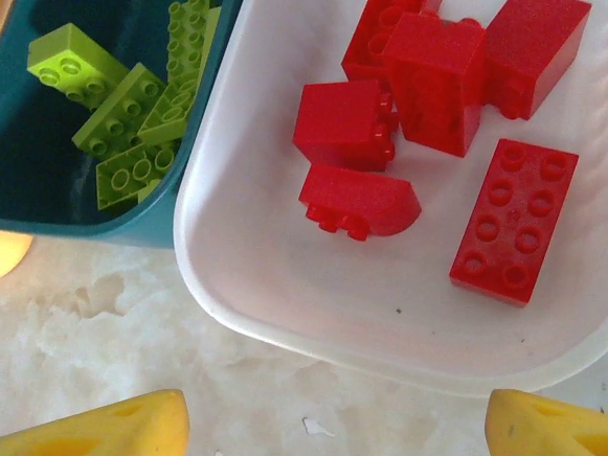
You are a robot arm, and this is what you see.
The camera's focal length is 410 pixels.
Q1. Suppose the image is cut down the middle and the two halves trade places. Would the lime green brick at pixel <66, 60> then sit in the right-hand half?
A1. yes

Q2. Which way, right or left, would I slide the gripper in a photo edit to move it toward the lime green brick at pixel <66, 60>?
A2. left

